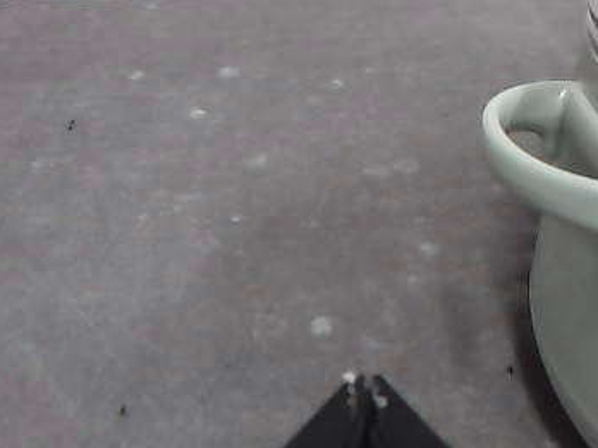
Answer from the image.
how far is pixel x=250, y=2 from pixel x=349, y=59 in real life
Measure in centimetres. 16.6cm
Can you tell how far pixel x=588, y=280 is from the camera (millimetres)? 221mm
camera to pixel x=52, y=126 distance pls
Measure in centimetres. 50.8cm
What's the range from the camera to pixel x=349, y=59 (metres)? 0.588m
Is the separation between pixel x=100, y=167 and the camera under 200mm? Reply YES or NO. NO
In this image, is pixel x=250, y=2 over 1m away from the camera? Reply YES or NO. NO
